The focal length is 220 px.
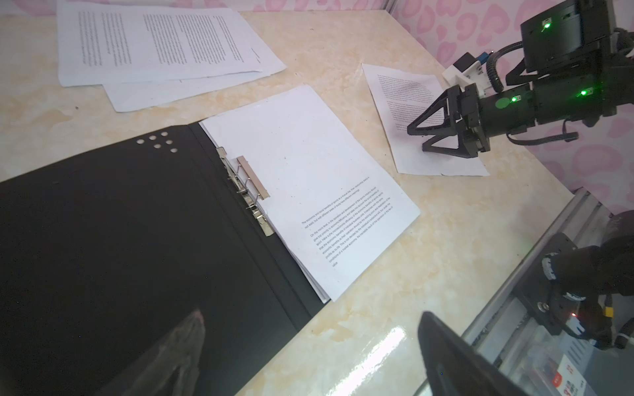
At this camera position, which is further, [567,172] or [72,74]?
[567,172]

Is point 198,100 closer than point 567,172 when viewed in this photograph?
Yes

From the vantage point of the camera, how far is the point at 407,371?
25.2 cm

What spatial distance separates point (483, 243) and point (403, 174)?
6.51 inches

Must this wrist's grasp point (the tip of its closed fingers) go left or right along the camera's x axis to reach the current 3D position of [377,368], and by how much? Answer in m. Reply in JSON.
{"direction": "right", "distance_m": 0.077}

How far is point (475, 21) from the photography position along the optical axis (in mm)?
591

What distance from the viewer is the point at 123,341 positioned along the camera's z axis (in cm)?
20.3

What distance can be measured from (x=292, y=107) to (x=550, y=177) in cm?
59.9

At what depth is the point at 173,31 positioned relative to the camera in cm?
41.8

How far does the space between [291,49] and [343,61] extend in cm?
12.3

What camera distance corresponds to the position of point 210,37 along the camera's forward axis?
436 millimetres

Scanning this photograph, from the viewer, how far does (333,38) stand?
0.55 m

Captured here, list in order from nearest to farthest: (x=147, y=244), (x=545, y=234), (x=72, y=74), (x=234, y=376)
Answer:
1. (x=234, y=376)
2. (x=147, y=244)
3. (x=72, y=74)
4. (x=545, y=234)

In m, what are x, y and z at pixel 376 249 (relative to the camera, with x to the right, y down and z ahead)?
(0.094, 0.068, 0.310)

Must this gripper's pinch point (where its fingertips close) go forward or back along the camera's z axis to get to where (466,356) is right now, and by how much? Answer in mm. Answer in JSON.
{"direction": "back", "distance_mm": 26}

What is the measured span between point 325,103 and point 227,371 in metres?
0.40

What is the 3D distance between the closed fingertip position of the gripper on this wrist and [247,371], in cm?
17.1

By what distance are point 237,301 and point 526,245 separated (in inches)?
19.08

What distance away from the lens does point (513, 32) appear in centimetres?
54.0

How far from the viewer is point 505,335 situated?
0.992ft

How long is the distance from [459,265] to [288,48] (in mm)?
506

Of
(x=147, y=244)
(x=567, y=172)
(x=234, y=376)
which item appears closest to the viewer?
(x=234, y=376)

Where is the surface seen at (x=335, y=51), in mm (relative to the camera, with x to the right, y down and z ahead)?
(63, -325, 528)

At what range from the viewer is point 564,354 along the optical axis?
0.954ft

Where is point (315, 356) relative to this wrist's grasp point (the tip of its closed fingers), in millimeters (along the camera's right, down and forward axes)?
(8, 108, 144)

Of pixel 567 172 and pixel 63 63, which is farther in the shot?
pixel 567 172

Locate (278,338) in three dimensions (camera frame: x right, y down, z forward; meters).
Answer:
(-0.032, 0.138, 0.233)
